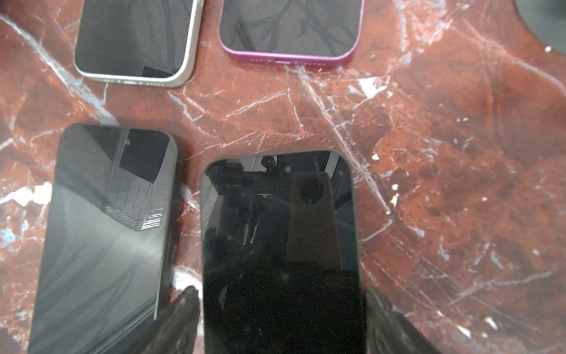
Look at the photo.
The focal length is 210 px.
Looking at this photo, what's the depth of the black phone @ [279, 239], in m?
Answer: 0.096 meters
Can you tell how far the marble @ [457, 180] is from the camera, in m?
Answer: 0.099 meters
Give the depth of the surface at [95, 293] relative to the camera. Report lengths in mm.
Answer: 106 millimeters
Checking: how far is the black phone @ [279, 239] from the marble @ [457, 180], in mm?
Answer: 85 millimeters
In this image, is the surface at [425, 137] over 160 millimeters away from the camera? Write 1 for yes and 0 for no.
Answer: 0
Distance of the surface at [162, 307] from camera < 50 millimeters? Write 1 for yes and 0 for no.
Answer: 0
